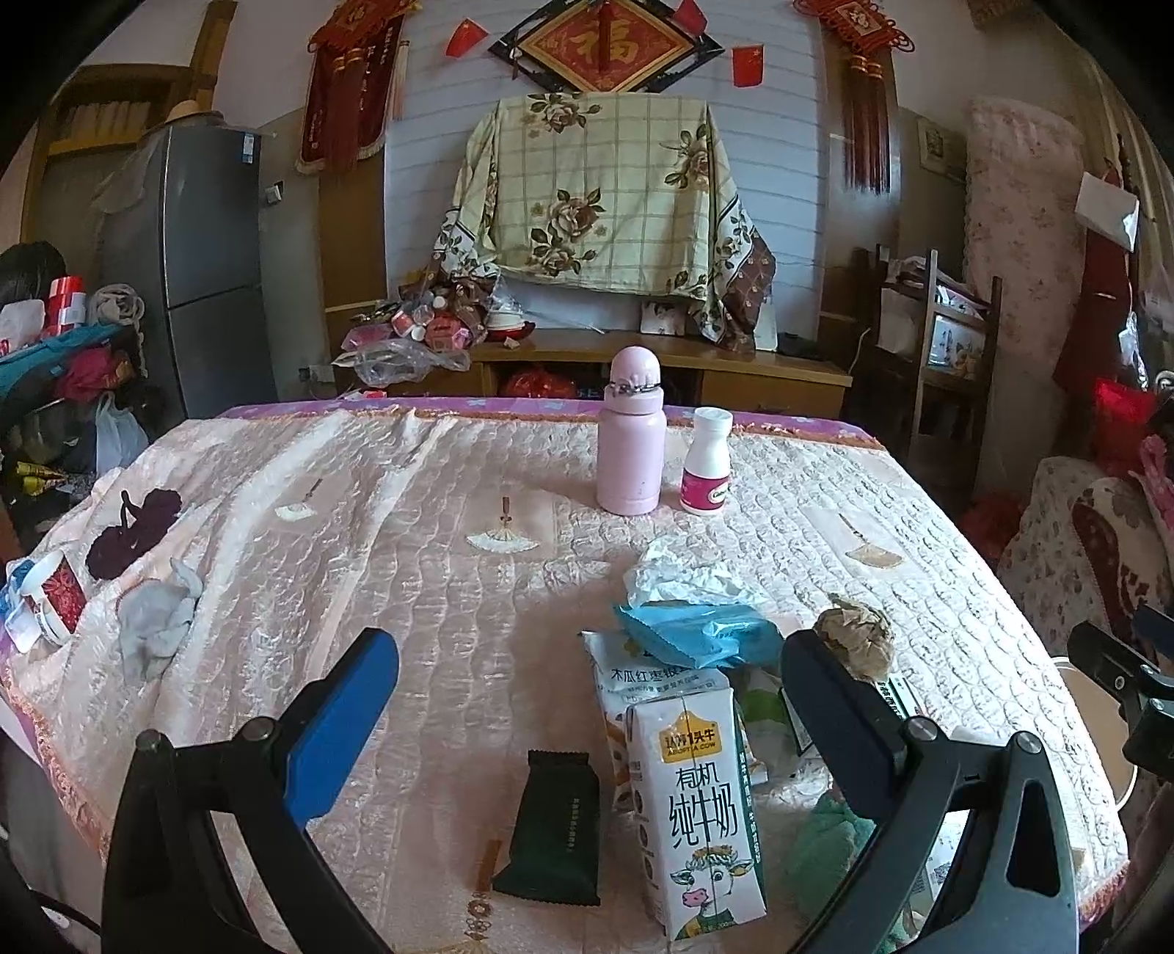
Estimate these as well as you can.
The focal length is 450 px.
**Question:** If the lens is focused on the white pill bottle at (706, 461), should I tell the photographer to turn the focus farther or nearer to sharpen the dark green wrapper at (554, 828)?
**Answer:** Nearer

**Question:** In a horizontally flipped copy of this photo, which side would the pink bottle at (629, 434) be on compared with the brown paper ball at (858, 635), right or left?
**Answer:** Right

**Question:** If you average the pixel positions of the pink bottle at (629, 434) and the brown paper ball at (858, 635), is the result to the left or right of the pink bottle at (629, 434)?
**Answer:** Right

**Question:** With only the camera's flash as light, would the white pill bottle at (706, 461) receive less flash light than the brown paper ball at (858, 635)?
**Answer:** Yes

